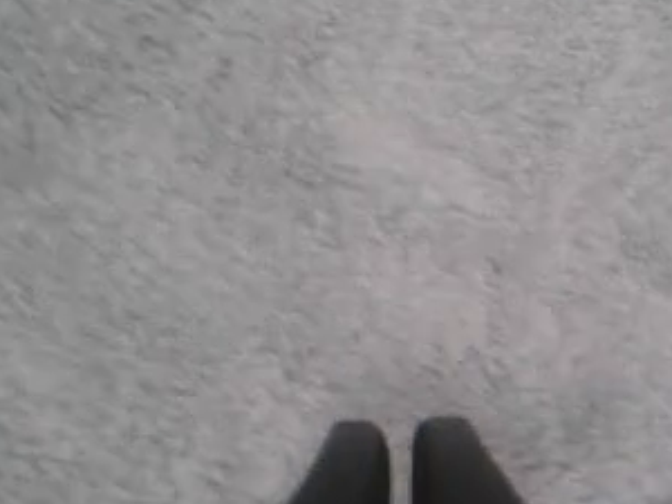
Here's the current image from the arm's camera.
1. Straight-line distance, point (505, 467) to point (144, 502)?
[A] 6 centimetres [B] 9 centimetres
A
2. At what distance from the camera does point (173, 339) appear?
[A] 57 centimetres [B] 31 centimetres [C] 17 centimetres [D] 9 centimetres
C
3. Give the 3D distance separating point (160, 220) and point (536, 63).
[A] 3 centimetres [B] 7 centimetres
B
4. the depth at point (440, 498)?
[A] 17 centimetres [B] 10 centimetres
B
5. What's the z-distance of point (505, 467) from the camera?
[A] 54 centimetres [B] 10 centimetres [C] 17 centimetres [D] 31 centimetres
C
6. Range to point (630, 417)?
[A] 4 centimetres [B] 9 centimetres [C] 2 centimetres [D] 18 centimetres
D
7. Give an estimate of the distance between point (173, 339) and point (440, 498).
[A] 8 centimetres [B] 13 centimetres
A
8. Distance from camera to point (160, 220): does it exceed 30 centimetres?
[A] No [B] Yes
A
